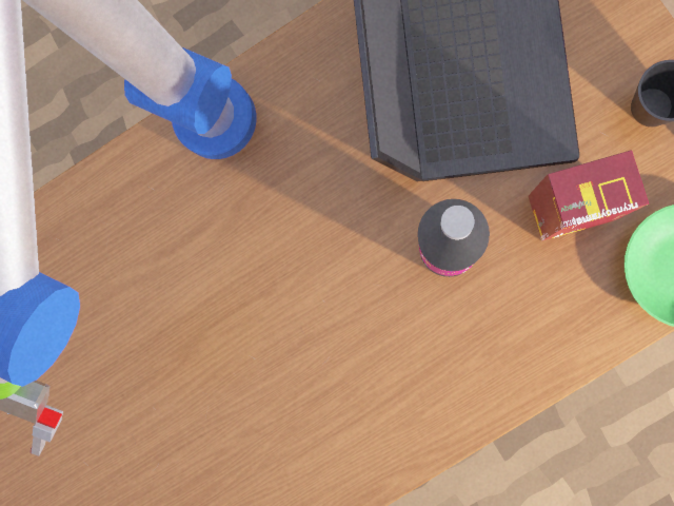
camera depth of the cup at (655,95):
96.0 centimetres
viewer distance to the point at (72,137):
187.3 centimetres
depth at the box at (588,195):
80.6 centimetres
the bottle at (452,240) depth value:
71.8 centimetres
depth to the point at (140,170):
104.0 centimetres
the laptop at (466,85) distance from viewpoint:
98.1 centimetres
